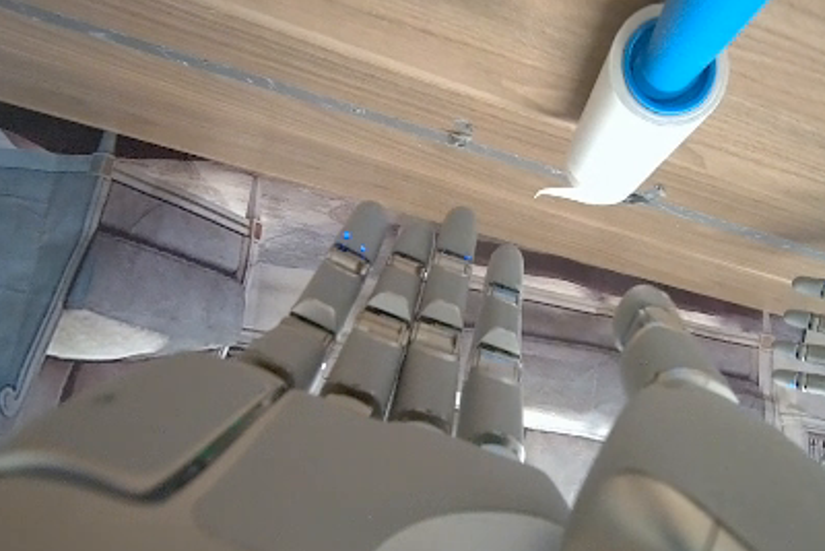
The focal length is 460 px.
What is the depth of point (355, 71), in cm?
29.7
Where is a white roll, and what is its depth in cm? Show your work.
Location: (630, 137)
Endpoints: (590, 96), (680, 142)
Apparent span = √((680 − 590)² + (142 − 96)²) = 101 px
Actual span ≈ 4.5 cm
Distance = focal length × actual span ÷ apparent span = 460 × 4.5 ÷ 101 = 20.5 cm
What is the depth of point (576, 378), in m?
0.642
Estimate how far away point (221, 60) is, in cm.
31.9
